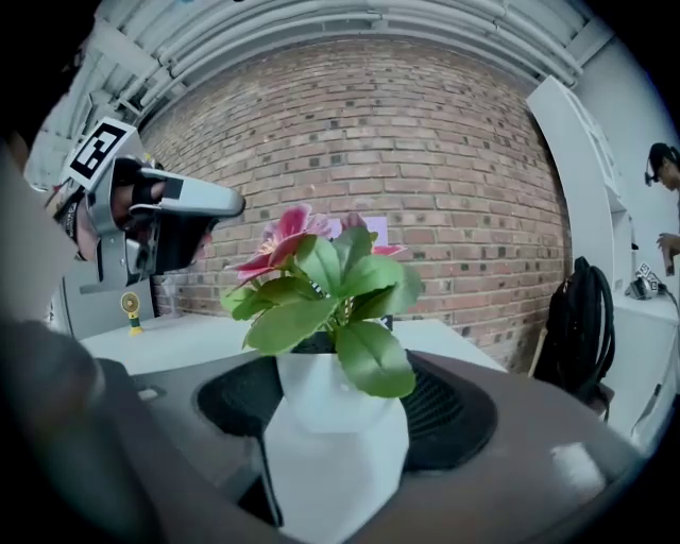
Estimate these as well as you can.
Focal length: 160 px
Question: What is the Euclidean distance between the spot at pixel column 398, row 160 and the spot at pixel column 479, row 261 (centimeters)?
Answer: 46.4 centimetres

Question: Does the camera see the spot at pixel column 242, row 176 from a shorter distance than the spot at pixel column 368, row 218? Write 1 for yes and 0 for no.
Answer: 0

Question: Answer this for the image: the spot at pixel column 398, row 160 closer to the camera than the spot at pixel column 216, row 277? Write 1 for yes and 0 for no.
Answer: 1

Question: Depth estimate for the spot at pixel column 456, row 310, please. (Unit: centimeters)
Answer: 49.8 centimetres

Question: camera to the spot at pixel column 479, row 261 distance pls
(Unit: centimeters)
Answer: 47.7 centimetres

Question: Using depth, how far is the spot at pixel column 368, row 218 from the spot at pixel column 456, row 310 (centimeters)?
Answer: 45.2 centimetres

Question: How far is the spot at pixel column 242, row 176 located from the spot at pixel column 216, row 277 (centimeters)?
Answer: 43.6 centimetres

Question: How much distance separates the camera from the spot at pixel column 474, row 335 (centimeters)?
Answer: 49.6 centimetres

